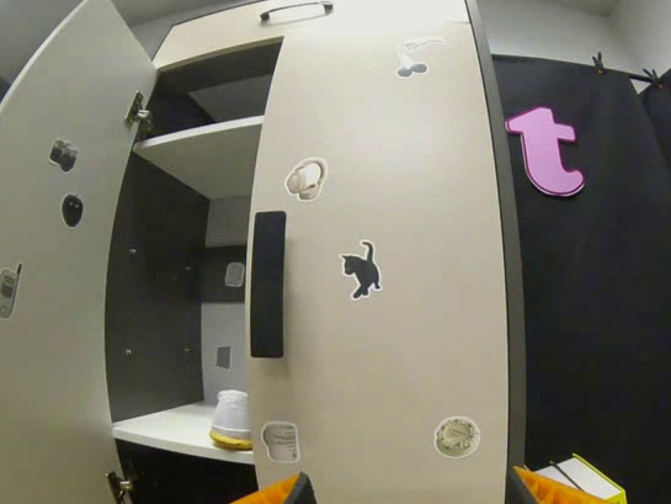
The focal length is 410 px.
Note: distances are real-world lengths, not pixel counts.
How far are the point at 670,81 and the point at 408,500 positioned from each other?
4.176 feet

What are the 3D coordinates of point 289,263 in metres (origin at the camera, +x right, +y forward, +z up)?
(-0.047, 0.397, -0.012)

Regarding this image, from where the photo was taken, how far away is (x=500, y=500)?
0.30 meters

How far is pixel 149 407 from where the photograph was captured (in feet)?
1.78

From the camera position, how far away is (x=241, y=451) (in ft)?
1.35

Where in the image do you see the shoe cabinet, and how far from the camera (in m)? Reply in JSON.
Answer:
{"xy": [323, 5], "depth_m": 0.499}

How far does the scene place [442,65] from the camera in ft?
1.39

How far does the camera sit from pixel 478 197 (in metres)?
0.37

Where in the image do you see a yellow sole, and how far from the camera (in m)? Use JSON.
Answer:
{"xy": [230, 443], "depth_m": 0.417}

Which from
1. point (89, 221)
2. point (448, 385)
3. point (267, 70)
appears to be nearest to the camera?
point (448, 385)

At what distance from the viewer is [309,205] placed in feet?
1.34

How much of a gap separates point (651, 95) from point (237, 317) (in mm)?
1301

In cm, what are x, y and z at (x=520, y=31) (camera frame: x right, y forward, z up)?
(75.0, 136.0, 115.8)

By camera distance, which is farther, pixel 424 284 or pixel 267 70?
pixel 267 70

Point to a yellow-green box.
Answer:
[587,478]

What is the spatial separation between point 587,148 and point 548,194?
0.685ft

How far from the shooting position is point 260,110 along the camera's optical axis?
73.7 cm

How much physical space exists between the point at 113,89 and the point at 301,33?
11.14 inches

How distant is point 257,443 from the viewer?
1.200ft

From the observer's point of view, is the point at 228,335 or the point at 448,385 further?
the point at 228,335
